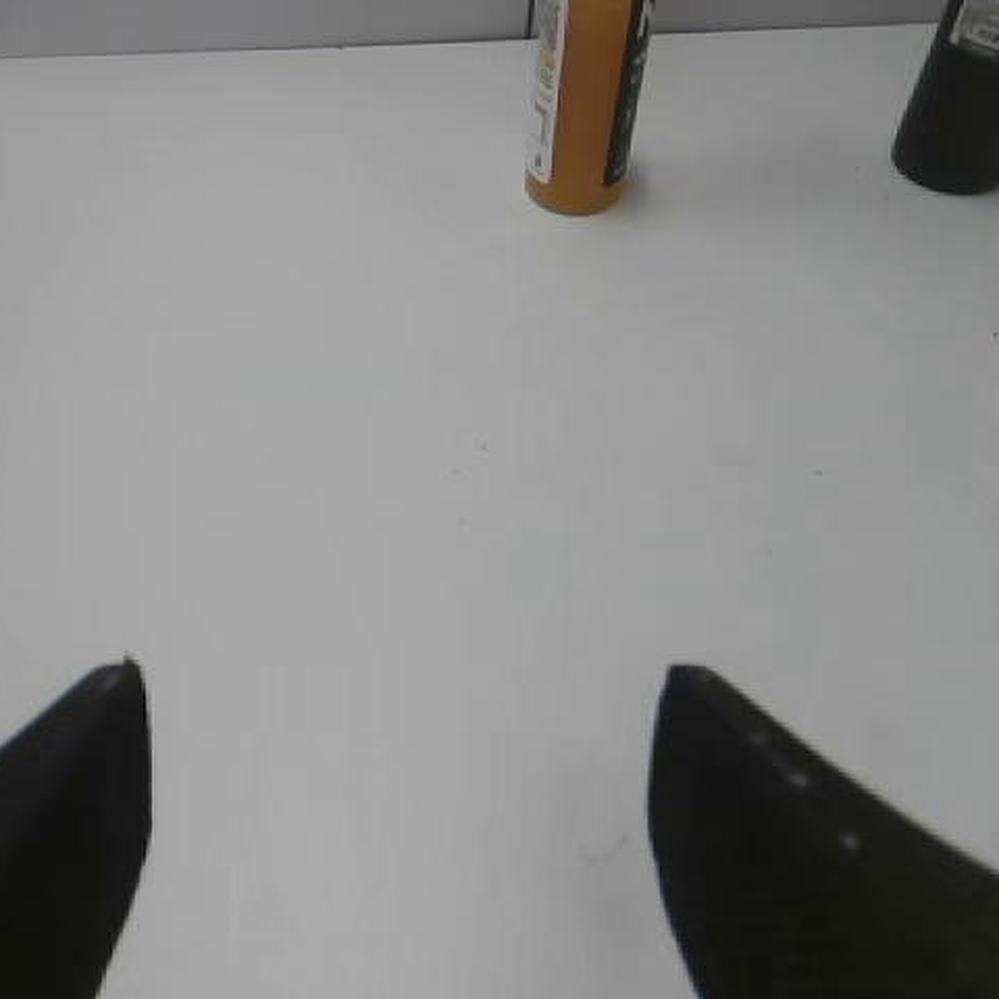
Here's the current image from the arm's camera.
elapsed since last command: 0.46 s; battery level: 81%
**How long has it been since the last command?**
It has been 0.46 s since the last command.

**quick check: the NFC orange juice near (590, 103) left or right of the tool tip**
The NFC orange juice near (590, 103)? right.

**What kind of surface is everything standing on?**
A plain, pale grey-white tabletop

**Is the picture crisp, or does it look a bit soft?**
It looks a bit soft and grainy, with dull, fairly even lighting.

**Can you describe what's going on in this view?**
Two dark gripper fingers reach in from the bottom corners over a mostly empty pale surface. Near the far edge stands an orange bottle or similar container with white and black labelling, and a dark object with a pale label is partly cut off at the top right.

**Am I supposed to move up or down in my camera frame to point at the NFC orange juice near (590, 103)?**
I'd say up.

